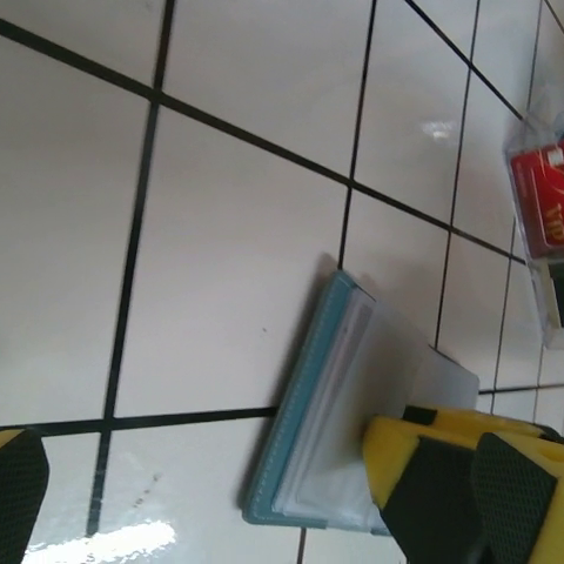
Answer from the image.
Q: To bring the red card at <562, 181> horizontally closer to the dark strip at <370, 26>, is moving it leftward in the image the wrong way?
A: no
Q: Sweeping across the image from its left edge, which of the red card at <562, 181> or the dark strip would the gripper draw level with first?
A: the dark strip
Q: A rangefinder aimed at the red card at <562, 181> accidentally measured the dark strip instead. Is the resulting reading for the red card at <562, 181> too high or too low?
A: too low
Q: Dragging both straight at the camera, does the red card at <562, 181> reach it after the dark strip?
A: yes
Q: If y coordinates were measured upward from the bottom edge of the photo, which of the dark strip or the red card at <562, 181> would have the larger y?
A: the dark strip
